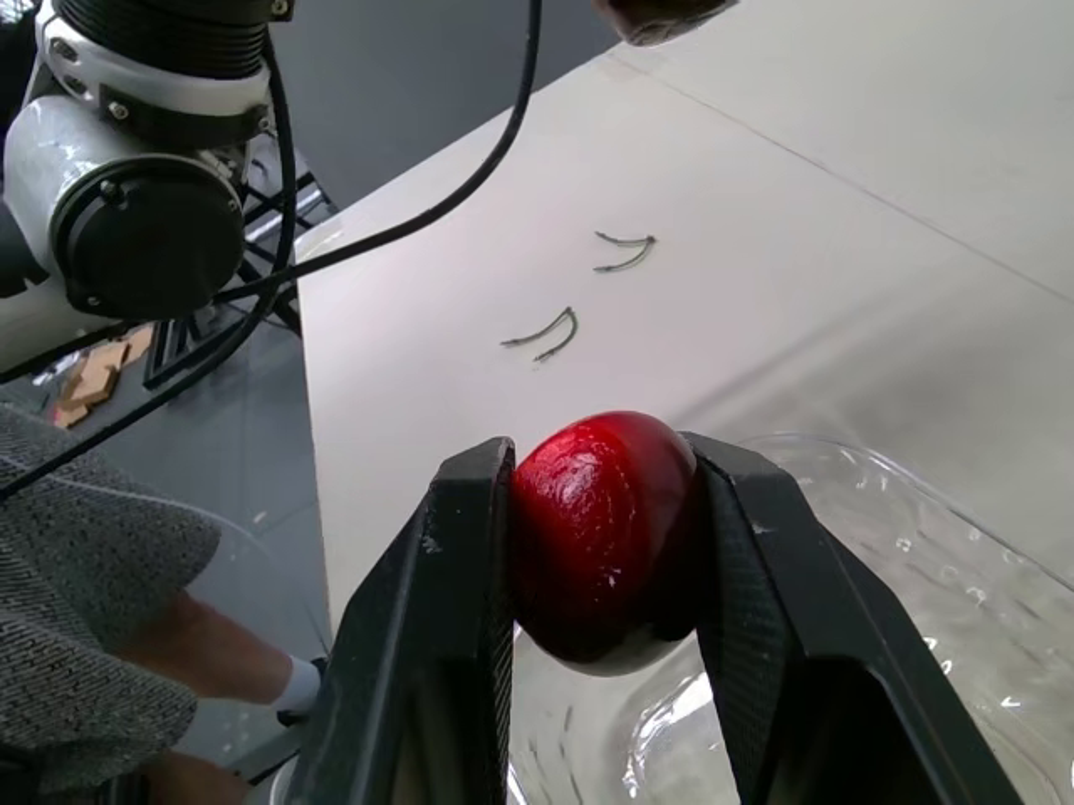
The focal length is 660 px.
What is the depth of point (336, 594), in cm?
37.0
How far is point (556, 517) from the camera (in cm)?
8.0
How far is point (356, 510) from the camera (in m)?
0.407
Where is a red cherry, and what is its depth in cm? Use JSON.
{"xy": [609, 519], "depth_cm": 7.7}
